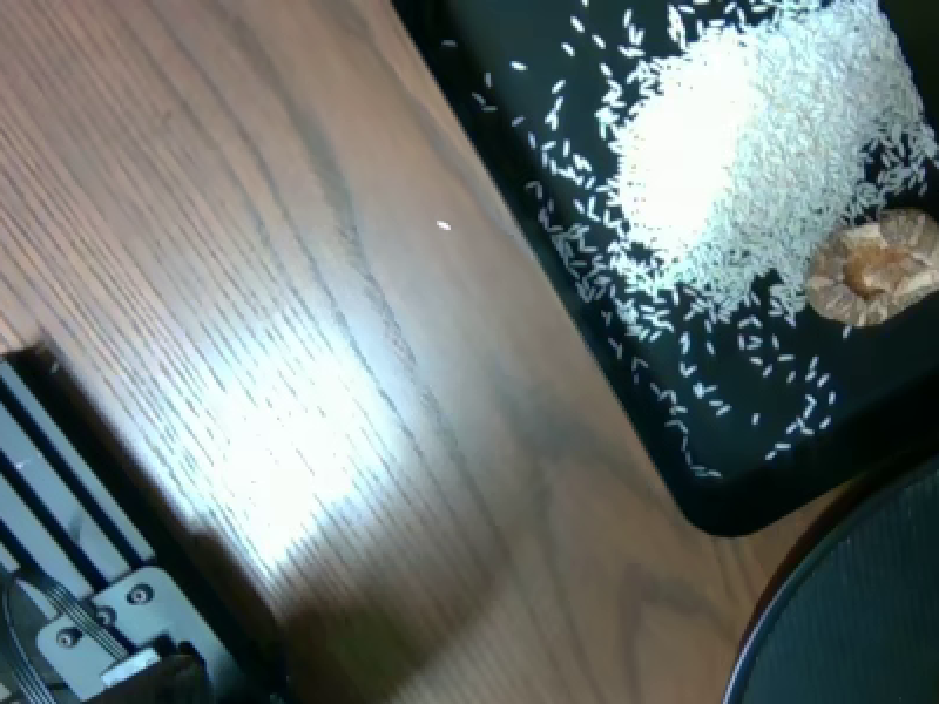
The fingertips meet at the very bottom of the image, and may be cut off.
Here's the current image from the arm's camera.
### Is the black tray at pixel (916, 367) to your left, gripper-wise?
Nope

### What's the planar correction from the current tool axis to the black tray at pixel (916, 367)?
15.7 cm to the right / 5.9 cm down

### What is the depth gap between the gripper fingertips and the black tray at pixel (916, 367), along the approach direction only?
25.5 cm

